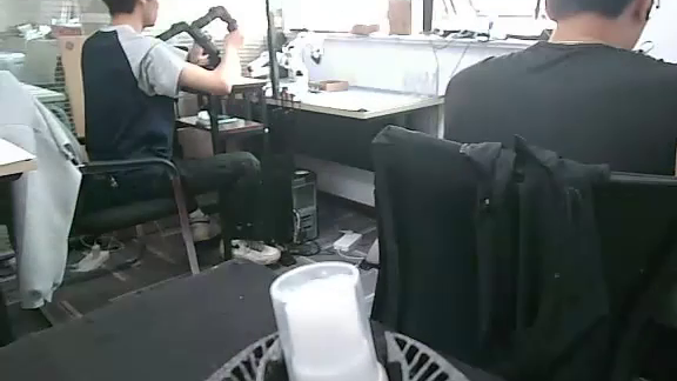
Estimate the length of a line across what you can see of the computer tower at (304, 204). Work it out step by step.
Actual size ≈ 30.5 cm
Endpoints: (303, 169), (306, 240)
Apparent size = √((306 - 303)² + (240 - 169)²) = 71 px
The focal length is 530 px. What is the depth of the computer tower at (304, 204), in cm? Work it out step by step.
Distance from the camera = focal length × actual size / apparent size = 530 × 30.5 / 71 = 227.7 cm
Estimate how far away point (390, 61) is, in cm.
250.2
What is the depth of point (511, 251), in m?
0.619
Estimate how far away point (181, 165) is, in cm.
187.3
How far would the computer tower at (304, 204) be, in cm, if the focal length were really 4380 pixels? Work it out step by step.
Distance from the camera = focal length × actual size / apparent size = 4380 × 30.5 / 71 = 1881.5 cm
